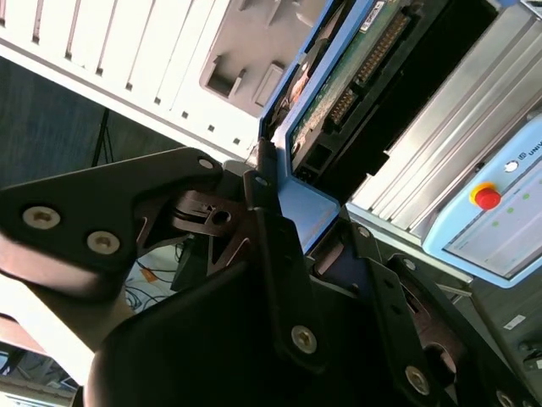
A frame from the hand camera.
Q: For this image, determine the depth of the disk at (356, 71). Roughly is fine.
A: Roughly 12 centimeters from the viewpoint.
Q: For this image, determine the depth of the spot at (23, 215). Roughly is fine.
A: Roughly 7 centimeters from the viewpoint.
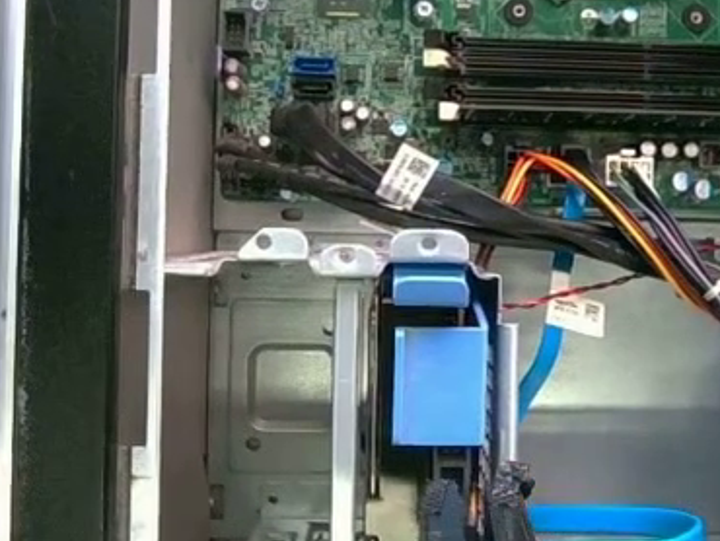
Q: For this image, determine the depth of the spot at (378, 413). Roughly is fine.
A: Roughly 18 centimeters from the viewpoint.
Q: For this image, determine the depth of the blue carrier at (438, 380). Roughly is fine.
A: Roughly 17 centimeters from the viewpoint.
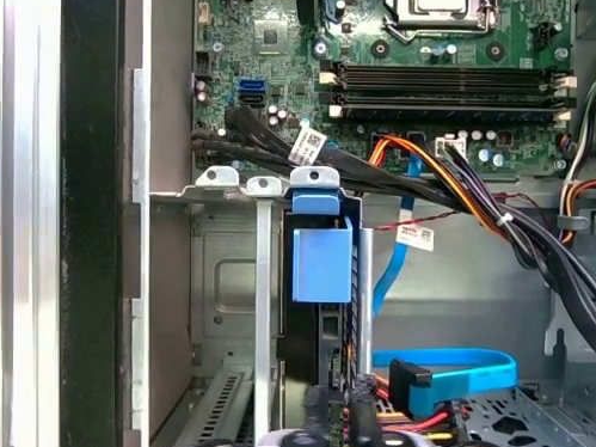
Q: For this image, determine the depth of the spot at (197, 145). Roughly is fine.
A: Roughly 28 centimeters from the viewpoint.
Q: For this image, determine the depth of the spot at (239, 389). Roughly is fine.
A: Roughly 28 centimeters from the viewpoint.
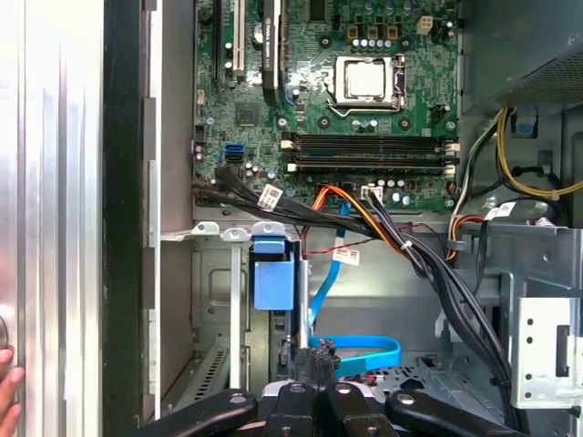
Q: For this image, determine the depth of the green circuit board at (346, 117). Roughly is fine.
A: Roughly 33 centimeters from the viewpoint.
Q: For this image, determine the depth of the spot at (139, 171). Roughly is fine.
A: Roughly 18 centimeters from the viewpoint.
